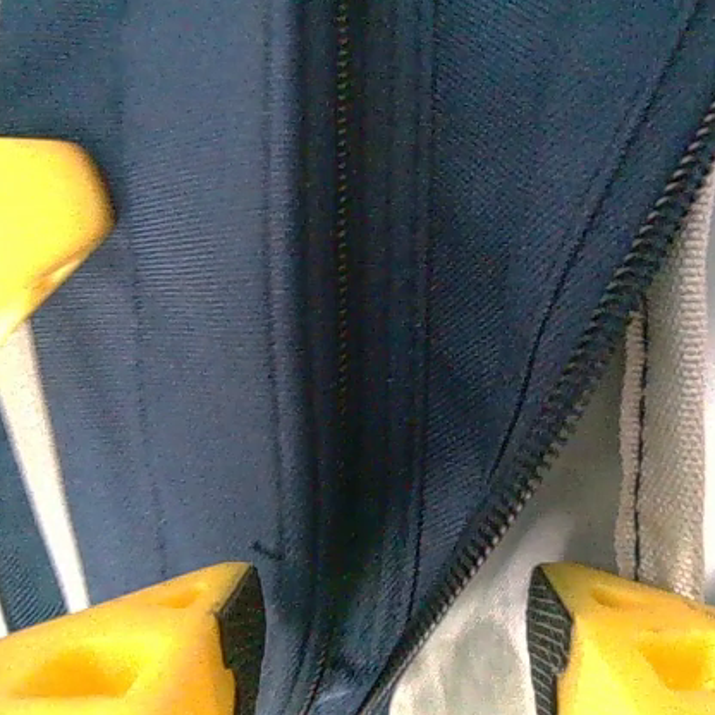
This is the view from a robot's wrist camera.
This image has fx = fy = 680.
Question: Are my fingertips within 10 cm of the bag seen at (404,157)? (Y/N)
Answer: Y

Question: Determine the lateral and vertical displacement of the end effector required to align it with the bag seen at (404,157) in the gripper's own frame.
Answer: 0.1 cm right, 5.7 cm up

